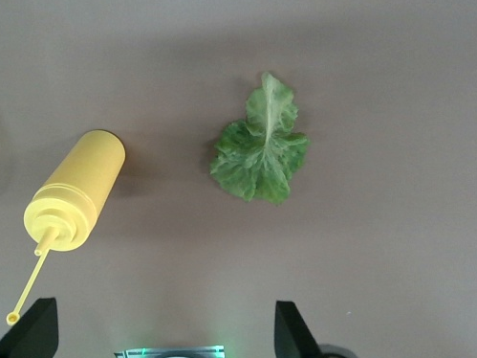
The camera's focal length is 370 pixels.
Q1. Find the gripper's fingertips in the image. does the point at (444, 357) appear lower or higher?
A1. The point at (444, 357) is lower in the image.

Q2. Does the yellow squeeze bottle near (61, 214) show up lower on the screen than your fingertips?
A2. No.

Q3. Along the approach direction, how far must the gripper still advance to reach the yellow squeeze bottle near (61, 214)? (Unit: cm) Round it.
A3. The yellow squeeze bottle near (61, 214): 17 centimetres.

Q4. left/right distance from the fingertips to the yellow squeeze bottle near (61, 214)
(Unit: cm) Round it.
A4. My estimate is 11 centimetres to the left.

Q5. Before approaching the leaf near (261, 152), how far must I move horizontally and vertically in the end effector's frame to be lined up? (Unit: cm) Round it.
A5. Go 10 centimetres to the right and 5 centimetres up.

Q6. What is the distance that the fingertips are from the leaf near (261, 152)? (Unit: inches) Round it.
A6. I estimate 13 inches.

